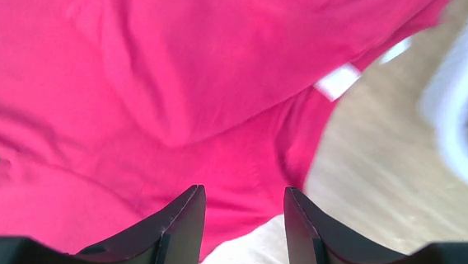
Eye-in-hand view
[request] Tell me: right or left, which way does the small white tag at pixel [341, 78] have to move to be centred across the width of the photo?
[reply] left
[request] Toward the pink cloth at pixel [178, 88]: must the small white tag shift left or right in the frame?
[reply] left
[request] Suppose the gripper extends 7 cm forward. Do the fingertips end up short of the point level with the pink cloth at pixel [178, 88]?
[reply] yes
